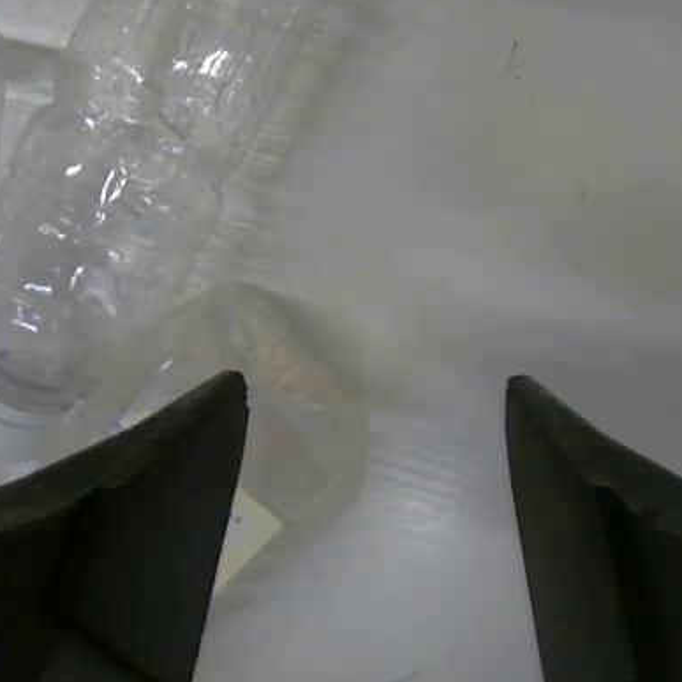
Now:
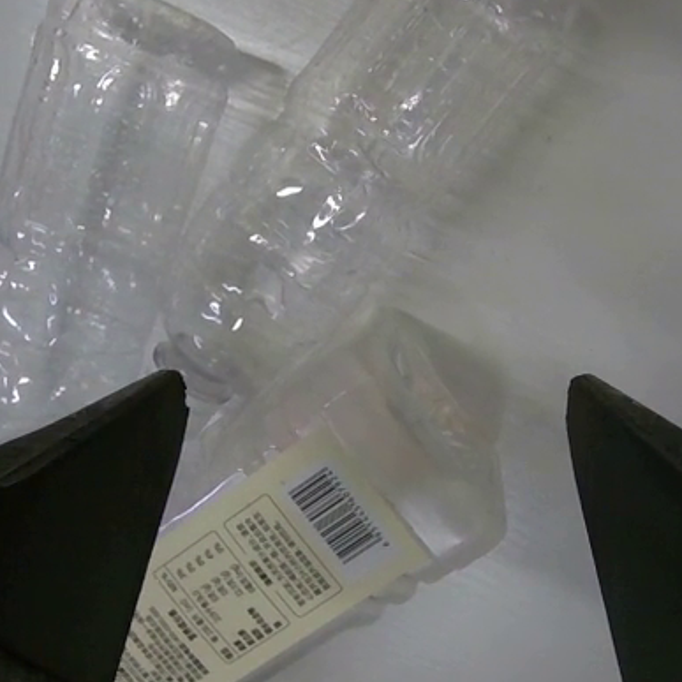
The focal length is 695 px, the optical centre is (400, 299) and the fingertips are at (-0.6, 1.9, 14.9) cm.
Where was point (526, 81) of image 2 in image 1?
[304, 19]
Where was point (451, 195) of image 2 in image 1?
[264, 153]
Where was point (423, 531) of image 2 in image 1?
[275, 499]
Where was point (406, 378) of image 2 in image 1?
[250, 350]
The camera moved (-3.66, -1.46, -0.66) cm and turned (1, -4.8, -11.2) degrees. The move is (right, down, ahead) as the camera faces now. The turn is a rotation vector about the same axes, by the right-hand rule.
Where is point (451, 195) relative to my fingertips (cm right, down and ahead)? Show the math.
Match in image 1: (264, 153)
Lens distortion: small
Corrected for the turn = (264, 153) rotated by (-1, 4.8, 11.2) degrees = (353, 149)
Disparity in x = 353 − 451 = -98 px
Pixels from centre = 353 − 400 = -47 px
Depth = (focal length × move right − pixels from centre × move ahead) / disparity = (695 × (-3.66) − (-47) × (-0.66)) / (-98) = (-2543.7 − 31.02) / (-98) = -2574.72 / (-98) = 26.3 cm
Right of the camera = (x − centre x) × depth / focal length = (451 − 400) × 26.3 / 695 = 1.9 cm
Down from the camera = (y − centre y) × depth / focal length = (195 − 299) × 26.3 / 695 = -3.9 cm
Offset = (right, down, depth) − fingertips = (1.9, -3.9, 26.3) − (-0.6, 1.9, 14.9) = (2.5, -5.8, 11.4) cm
Between the fingers? no
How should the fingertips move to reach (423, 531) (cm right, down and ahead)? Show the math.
Match in image 1: (275, 499)
Lens distortion: small
Corrected for the turn = (275, 499) rotated by (-1, 4.8, 11.2) degrees = (296, 487)
Disparity in x = 296 − 423 = -127 px
Pixels from centre = 296 − 400 = -104 px
Depth = (focal length × move right − pixels from centre × move ahead) / disparity = (695 × (-3.66) − (-104) × (-0.66)) / (-127) = (-2543.7 − 68.64) / (-127) = -2612.34 / (-127) = 20.6 cm
Right of the camera = (x − centre x) × depth / focal length = (423 − 400) × 20.6 / 695 = 0.7 cm
Down from the camera = (y − centre y) × depth / focal length = (531 − 299) × 20.6 / 695 = 6.9 cm
Offset = (right, down, depth) − fingertips = (0.7, 6.9, 20.6) − (-0.6, 1.9, 14.9) = (1.3, 5.0, 5.7) cm
Between the fingers? no
